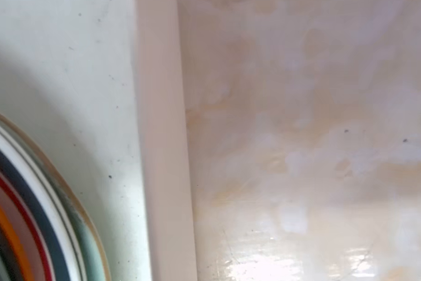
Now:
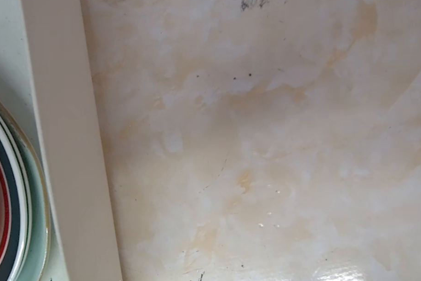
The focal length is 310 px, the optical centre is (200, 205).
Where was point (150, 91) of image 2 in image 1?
[267, 145]
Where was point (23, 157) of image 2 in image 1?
[76, 231]
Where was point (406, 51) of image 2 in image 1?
out of view
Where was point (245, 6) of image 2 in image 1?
out of view
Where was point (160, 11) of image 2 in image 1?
[300, 24]
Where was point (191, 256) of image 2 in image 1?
out of view
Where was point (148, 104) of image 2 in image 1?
[262, 163]
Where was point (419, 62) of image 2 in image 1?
out of view
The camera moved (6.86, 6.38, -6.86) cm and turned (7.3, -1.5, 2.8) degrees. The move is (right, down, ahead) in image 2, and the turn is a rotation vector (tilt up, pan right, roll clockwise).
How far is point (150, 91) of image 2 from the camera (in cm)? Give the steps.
Same point in image 1: (267, 145)
Lens distortion: small, but non-square pixels can throw off triangulation
Estimated depth ≈ 21.3 cm
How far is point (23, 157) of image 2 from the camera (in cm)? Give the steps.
Same point in image 1: (76, 231)
Lens distortion: small
Corrected for the turn = (76, 231) rotated by (-7.3, 1.5, -2.8) degrees = (85, 277)
Shift in y = 277 − 157 = 120 px
Pixels from centre = 277 − 205 = 72 px
Depth = (focal length × move down − pixels from centre × move ahead) ÷ shift = (310 × 6.38 − 72 × (-6.86)) ÷ 120 = (1977.8 − (-493.92)) ÷ 120 = 2471.72 ÷ 120 = 20.6 cm
